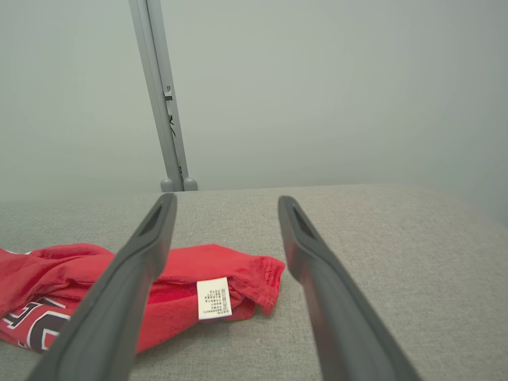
required jaw opening for the white label at (x=211, y=289) (mm) ... 25
